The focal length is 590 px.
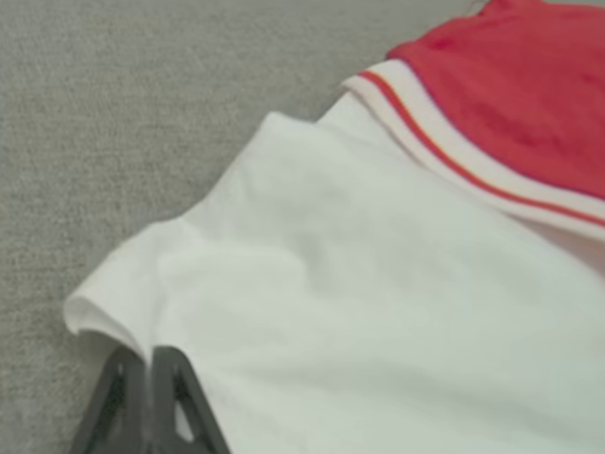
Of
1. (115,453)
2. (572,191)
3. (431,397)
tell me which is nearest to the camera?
(115,453)

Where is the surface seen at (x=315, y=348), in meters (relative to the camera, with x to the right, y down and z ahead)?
(0.003, 0.022, 0.110)

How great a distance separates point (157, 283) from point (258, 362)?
0.079 feet

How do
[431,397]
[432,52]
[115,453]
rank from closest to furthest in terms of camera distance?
[115,453], [431,397], [432,52]

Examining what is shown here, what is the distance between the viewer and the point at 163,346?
98mm

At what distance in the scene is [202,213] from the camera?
0.13 metres

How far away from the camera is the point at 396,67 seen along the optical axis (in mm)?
175

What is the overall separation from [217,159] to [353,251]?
0.04 meters

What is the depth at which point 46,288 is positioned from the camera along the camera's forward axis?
10.5 centimetres

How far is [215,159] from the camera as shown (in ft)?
0.48

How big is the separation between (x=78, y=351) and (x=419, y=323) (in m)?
0.07

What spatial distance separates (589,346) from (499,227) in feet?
0.10

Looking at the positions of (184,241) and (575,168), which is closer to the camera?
(184,241)

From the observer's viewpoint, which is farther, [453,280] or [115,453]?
[453,280]

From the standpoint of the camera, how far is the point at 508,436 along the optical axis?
0.357 ft

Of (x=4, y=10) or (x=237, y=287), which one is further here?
(x=4, y=10)

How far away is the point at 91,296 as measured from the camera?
98mm

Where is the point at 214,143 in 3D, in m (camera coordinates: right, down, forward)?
(-0.022, -0.021, 0.153)

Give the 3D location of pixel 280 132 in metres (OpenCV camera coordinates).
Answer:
(-0.005, -0.021, 0.141)

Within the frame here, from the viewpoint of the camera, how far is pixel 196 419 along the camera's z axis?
0.08 m

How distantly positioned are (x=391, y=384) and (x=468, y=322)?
0.02m

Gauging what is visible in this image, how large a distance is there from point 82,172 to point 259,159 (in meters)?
0.04

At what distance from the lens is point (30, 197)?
121 mm
